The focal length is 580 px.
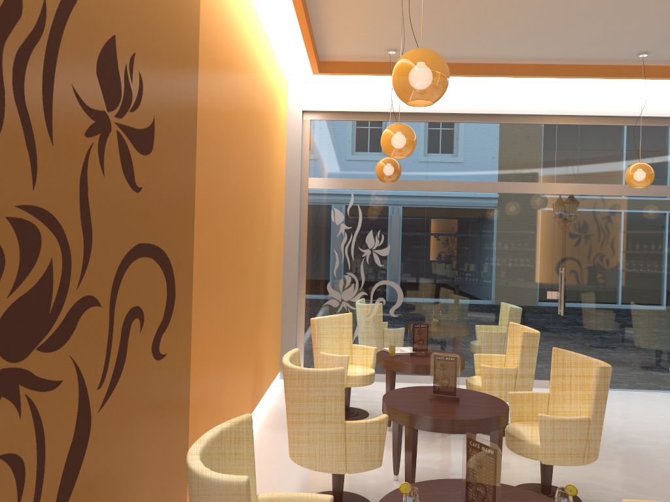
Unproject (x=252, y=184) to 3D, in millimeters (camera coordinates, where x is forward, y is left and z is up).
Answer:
(5349, 757, 618)

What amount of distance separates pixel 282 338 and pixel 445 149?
3.24 m

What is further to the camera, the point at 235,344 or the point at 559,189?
the point at 559,189

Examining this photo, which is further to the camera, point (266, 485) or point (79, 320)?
point (266, 485)

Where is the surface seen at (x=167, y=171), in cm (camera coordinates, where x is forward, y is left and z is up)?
(302, 87, 41)

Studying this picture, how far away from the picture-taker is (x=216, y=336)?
416 centimetres

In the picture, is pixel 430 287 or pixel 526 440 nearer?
pixel 526 440

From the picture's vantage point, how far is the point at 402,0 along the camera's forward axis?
527cm

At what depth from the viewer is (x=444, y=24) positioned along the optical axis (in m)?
5.80

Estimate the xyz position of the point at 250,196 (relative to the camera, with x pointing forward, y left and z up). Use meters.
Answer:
(5.24, 0.77, 0.49)

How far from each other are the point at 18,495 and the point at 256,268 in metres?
3.92

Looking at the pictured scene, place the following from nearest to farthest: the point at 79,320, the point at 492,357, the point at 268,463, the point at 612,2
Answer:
1. the point at 79,320
2. the point at 268,463
3. the point at 612,2
4. the point at 492,357

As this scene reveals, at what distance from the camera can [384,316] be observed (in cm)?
757

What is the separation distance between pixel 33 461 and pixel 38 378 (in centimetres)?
26

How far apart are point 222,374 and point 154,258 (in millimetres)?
1745

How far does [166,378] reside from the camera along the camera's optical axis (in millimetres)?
3090

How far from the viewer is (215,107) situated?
155 inches

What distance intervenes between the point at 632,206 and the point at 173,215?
635 cm

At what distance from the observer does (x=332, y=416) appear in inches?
138

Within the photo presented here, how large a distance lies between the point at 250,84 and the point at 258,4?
723 mm

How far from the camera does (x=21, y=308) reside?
175 cm

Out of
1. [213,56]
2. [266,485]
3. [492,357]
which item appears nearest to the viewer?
[213,56]

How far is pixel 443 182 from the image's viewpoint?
751 centimetres
